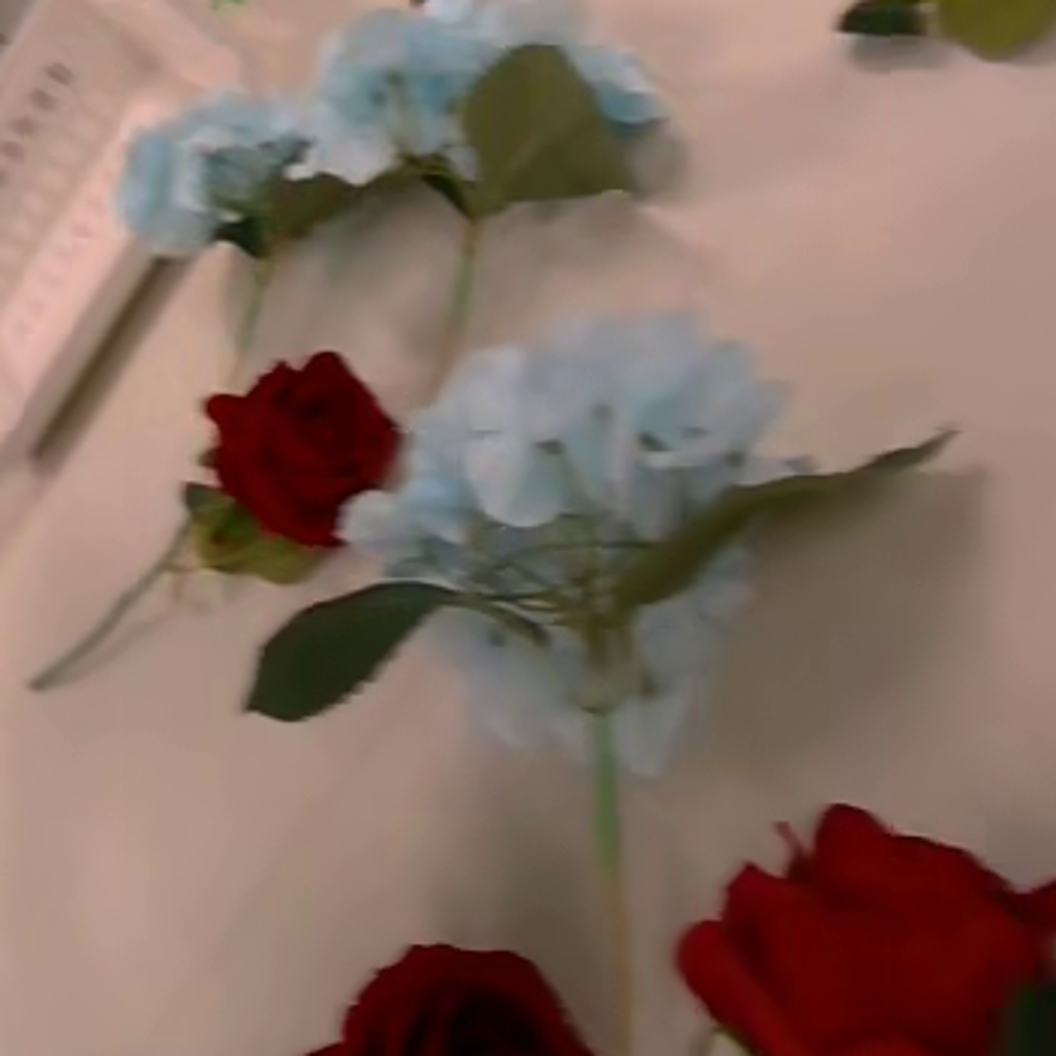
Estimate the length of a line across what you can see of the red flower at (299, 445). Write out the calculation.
True size ≈ 7.5 cm
Endpoints: (240, 505), (361, 384)
Size in pixels = √((361 − 240)² + (505 − 384)²) = 171 px
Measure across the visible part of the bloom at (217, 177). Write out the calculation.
True size ≈ 6.3 cm
Endpoints: (177, 115), (244, 218)
Size in pixels = √((244 − 177)² + (218 − 115)²) = 123 px
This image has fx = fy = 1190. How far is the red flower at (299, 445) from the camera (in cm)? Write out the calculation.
Depth = focal length × true size / size in pixels = 1190 × 7.5 / 171 = 52.2 cm
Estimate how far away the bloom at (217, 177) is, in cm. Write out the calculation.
Depth = focal length × true size / size in pixels = 1190 × 6.3 / 123 = 61.0 cm
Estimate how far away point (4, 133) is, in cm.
95.8
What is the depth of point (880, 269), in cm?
39.6
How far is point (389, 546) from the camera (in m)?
0.398
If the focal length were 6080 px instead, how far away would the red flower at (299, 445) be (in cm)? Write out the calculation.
Depth = focal length × true size / size in pixels = 6080 × 7.5 / 171 = 266.7 cm
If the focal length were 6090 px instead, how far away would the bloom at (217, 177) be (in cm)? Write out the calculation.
Depth = focal length × true size / size in pixels = 6090 × 6.3 / 123 = 311.9 cm
